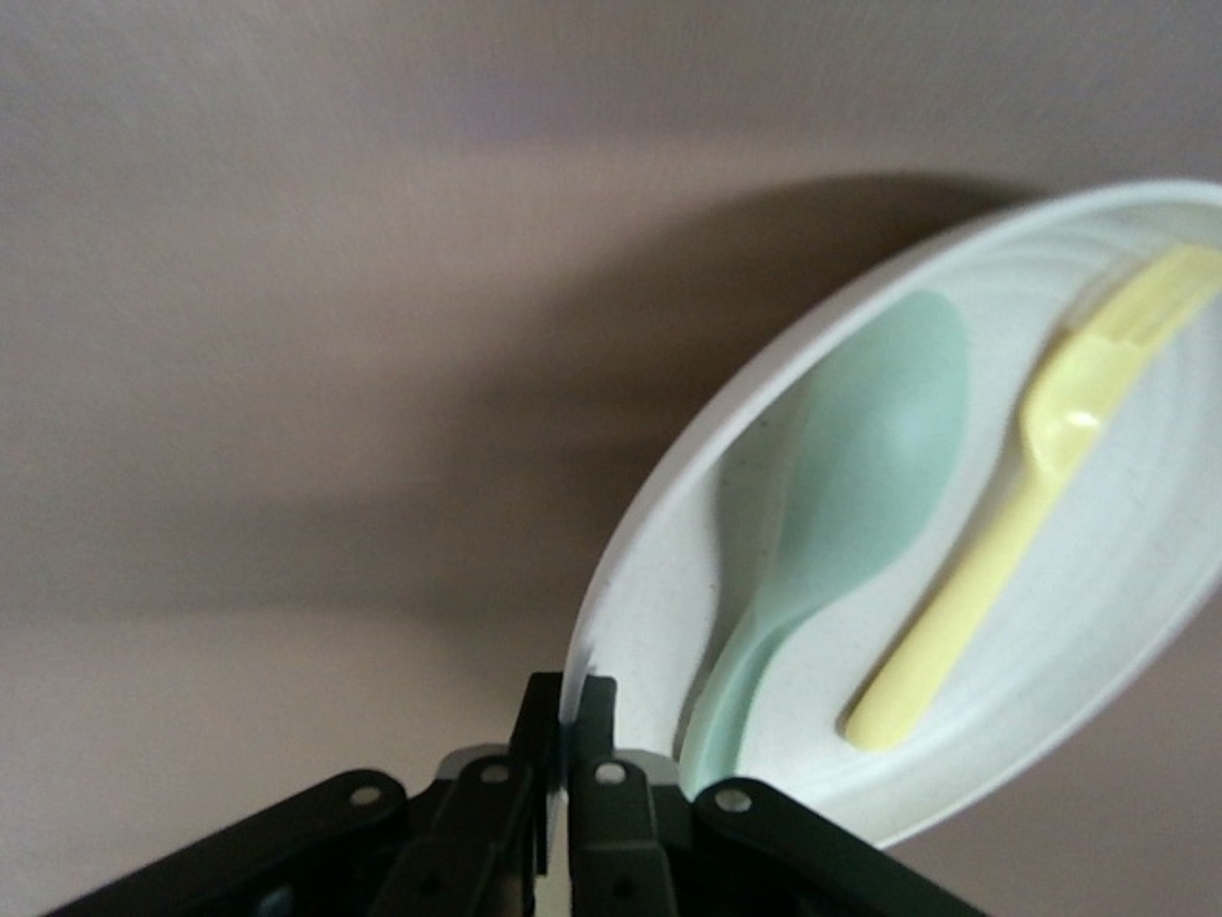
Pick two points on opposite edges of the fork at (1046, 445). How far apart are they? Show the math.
Real size ≈ 14.7 cm
Opposite edges: (845, 734), (1188, 244)
Size in the image = √((1188 − 845)² + (734 − 244)²) = 598 px
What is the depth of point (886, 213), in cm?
15.6
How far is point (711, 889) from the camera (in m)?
0.109
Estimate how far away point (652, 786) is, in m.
0.125
